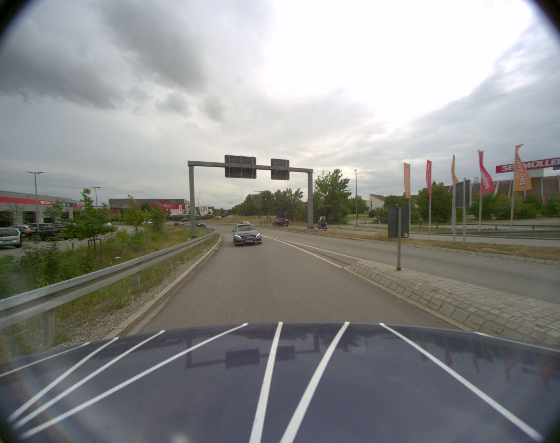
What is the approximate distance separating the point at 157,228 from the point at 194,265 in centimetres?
3245

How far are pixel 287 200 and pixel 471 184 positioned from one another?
41.5 meters

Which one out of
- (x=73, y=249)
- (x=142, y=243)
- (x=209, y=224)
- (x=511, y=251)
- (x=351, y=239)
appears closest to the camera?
(x=511, y=251)

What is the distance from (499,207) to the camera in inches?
1913

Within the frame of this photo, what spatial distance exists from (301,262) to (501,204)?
239 feet

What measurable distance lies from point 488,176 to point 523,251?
15899 mm

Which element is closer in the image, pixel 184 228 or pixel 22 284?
pixel 22 284

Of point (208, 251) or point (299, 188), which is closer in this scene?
point (208, 251)

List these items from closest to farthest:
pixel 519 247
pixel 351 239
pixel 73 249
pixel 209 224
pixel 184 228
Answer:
pixel 519 247 < pixel 351 239 < pixel 73 249 < pixel 184 228 < pixel 209 224

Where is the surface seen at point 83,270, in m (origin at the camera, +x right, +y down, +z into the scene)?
(-13.29, 3.17, 13.23)

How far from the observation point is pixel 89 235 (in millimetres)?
15587

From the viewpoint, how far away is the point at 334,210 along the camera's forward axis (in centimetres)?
3677

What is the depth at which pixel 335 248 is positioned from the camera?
10645mm

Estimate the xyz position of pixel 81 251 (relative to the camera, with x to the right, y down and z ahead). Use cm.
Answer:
(-1445, 198, 1426)

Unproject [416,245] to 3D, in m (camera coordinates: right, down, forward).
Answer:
(6.86, 1.08, 9.96)

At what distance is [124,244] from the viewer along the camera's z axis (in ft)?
61.1

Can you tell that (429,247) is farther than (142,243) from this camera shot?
No

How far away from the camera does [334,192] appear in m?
36.1

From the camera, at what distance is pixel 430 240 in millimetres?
12411

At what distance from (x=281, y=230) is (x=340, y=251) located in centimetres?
1768

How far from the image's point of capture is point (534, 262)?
5.90 metres

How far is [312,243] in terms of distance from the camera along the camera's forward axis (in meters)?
13.2

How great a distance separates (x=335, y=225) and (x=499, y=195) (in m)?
49.7
